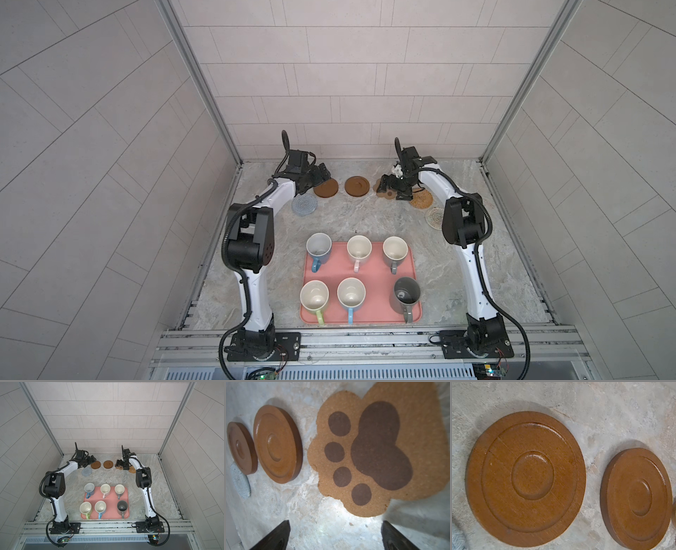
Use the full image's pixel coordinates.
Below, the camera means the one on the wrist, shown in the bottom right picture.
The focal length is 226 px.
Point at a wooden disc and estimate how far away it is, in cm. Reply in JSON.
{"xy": [527, 478], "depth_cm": 20.1}
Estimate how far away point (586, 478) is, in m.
0.242
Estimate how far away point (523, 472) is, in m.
0.200
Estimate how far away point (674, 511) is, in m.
0.305
